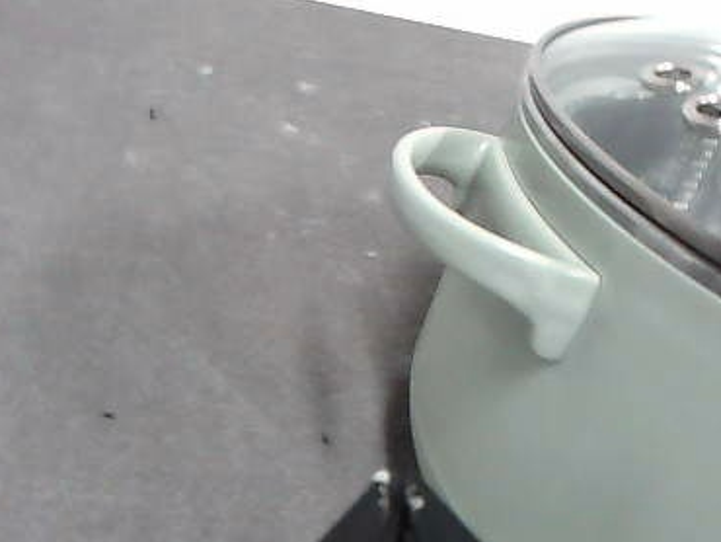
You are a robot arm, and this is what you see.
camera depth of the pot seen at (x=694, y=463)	0.187 m
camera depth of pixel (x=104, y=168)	0.439 m
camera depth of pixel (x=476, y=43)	0.762 m
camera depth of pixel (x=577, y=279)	0.198 m
